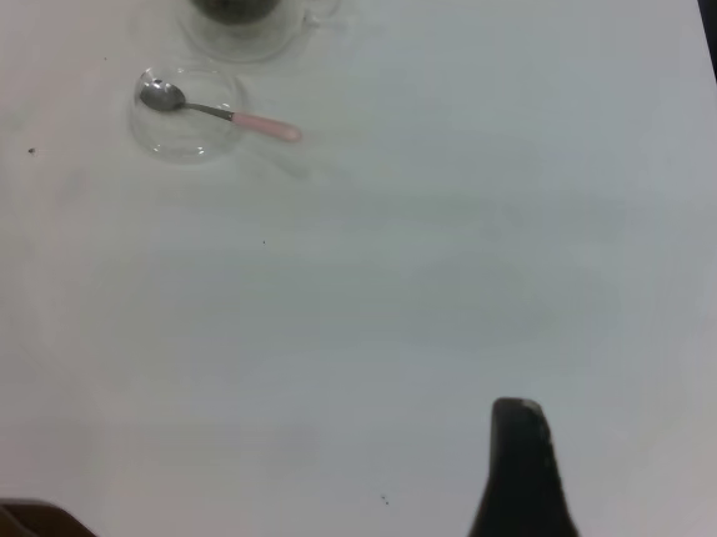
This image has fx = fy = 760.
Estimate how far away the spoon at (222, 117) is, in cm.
57.4
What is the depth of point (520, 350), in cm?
48.7
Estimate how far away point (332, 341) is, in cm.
48.6
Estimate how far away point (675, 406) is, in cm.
47.3
